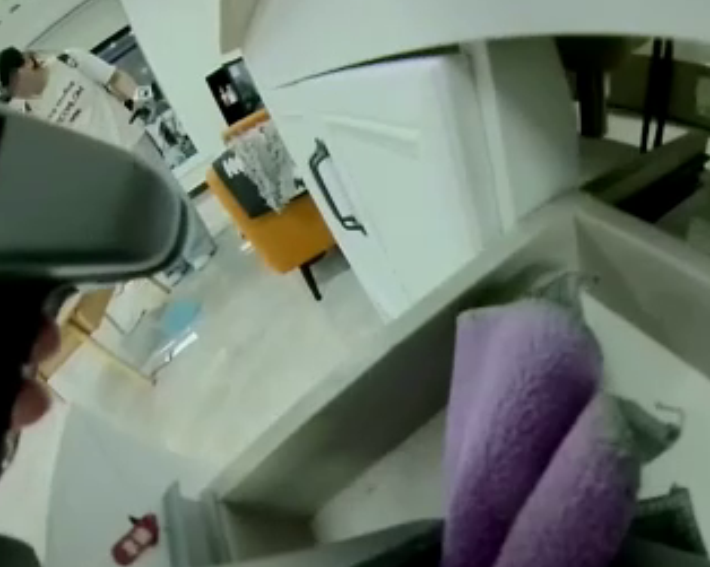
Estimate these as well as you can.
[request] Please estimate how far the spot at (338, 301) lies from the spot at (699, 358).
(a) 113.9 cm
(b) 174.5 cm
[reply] (a)
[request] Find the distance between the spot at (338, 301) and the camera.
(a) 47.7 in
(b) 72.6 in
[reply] (a)
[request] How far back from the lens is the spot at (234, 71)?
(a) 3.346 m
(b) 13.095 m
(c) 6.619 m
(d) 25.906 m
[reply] (a)
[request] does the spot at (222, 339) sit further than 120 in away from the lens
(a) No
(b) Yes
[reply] (a)
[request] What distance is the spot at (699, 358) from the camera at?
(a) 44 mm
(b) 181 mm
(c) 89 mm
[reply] (c)
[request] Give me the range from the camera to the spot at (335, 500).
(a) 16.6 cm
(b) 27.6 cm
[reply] (a)
